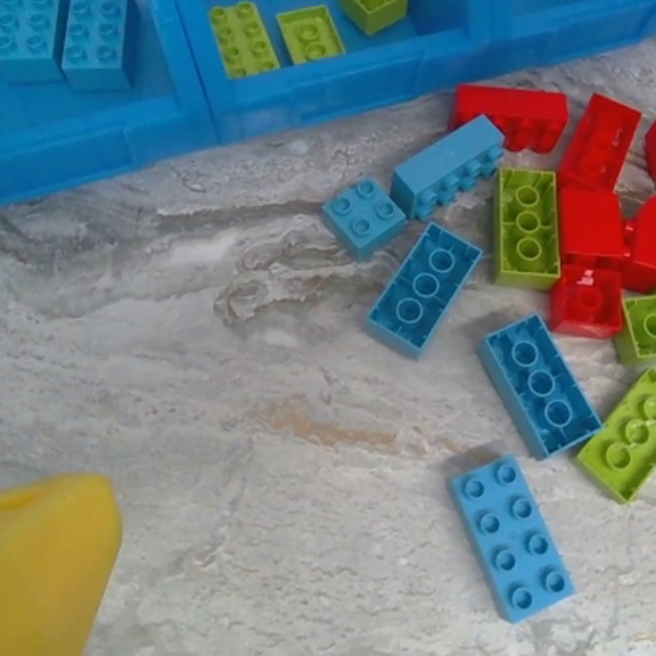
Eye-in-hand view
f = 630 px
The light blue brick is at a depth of 27.3 cm.
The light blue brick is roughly 3.3 cm across.
